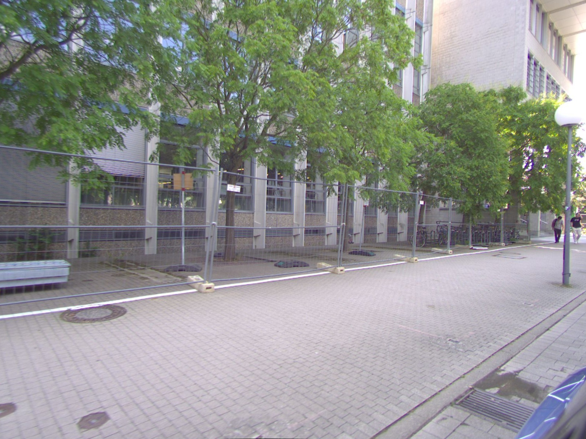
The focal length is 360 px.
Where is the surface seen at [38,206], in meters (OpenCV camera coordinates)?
(-8.23, -0.41, 11.22)

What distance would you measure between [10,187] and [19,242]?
5.53 ft

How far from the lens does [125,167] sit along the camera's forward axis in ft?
43.1

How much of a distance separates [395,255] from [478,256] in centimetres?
347

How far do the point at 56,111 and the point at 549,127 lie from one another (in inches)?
799

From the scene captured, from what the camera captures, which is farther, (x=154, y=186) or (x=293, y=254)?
(x=154, y=186)

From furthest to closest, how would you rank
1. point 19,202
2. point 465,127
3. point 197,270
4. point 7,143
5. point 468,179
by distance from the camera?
point 465,127, point 468,179, point 19,202, point 197,270, point 7,143

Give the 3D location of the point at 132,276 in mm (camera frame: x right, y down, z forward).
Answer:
(-3095, 1050, 6799)

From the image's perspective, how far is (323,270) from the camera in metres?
8.49

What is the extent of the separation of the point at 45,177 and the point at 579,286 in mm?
14739

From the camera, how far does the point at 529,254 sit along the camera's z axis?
48.1ft

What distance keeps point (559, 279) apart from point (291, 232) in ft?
39.9

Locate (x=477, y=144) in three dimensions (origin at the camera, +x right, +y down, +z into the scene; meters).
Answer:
(7.42, -2.92, 15.28)

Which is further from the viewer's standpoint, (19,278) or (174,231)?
(174,231)

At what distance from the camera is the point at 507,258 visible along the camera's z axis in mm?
12809

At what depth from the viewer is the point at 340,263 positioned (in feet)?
32.0

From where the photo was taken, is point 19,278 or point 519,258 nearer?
point 19,278

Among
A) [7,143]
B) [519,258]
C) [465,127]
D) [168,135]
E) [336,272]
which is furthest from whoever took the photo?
[465,127]

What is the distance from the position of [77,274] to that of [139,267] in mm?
1363

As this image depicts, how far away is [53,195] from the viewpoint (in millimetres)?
11539

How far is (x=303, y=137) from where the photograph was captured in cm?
861

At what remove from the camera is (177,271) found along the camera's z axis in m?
7.40

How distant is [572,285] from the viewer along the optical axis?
831 centimetres
